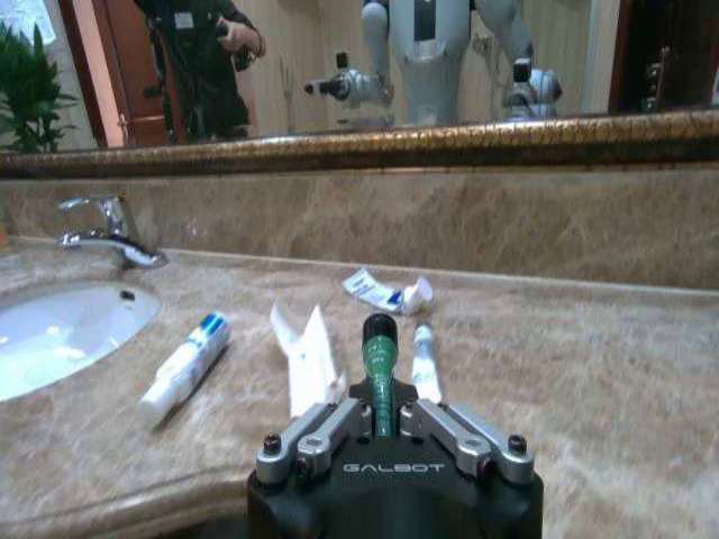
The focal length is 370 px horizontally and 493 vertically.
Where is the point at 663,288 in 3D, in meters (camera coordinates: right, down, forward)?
(0.404, 0.012, 0.488)

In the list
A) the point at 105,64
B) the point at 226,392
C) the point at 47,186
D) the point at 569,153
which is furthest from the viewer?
the point at 105,64

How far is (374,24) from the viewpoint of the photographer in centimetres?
135.4

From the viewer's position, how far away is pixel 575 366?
0.395m

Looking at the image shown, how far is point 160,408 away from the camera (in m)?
0.377

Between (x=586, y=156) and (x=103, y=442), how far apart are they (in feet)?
2.077

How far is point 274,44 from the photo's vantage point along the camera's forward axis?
7.825 feet

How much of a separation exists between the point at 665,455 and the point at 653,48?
1.375 meters

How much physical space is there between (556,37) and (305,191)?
2.407m

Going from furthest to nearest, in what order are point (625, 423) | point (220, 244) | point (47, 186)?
point (47, 186) > point (220, 244) > point (625, 423)

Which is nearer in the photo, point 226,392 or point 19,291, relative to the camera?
point 226,392

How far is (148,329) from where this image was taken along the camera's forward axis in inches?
22.10

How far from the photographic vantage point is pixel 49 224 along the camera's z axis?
1.041 metres

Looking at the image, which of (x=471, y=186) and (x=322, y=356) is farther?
(x=471, y=186)

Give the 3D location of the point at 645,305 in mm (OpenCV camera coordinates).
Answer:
(363, 29, 466)

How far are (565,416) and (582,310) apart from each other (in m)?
0.176

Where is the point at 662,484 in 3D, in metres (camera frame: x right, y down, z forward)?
(0.232, 0.121, 0.282)

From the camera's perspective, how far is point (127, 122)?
2435mm

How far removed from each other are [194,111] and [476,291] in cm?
155.9

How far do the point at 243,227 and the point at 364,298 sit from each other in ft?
1.062

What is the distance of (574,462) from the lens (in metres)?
0.305

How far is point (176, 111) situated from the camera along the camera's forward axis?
1.685 m

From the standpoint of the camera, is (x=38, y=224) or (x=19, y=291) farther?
(x=38, y=224)
